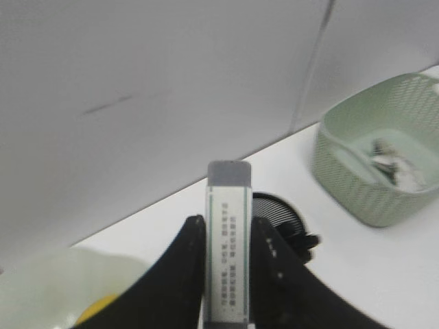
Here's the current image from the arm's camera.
Depth to point (65, 128), please. Answer in a sentence.
=> The camera is 29.3 cm from point (65, 128).
What depth does the camera see the grey-and-white eraser at (228, 250) at? Answer in a sentence.
=> It's about 10.3 cm away.
How far does the camera sit from point (10, 200)? Answer in a sentence.
=> That's 30.4 cm.
Work out how far point (259, 119) is from the camera's viewpoint. Answer in a sentence.
=> I'd say 46.2 cm.
How far away from the viewer does point (308, 54) sit? Tell me briefly.
=> Approximately 43.3 cm.
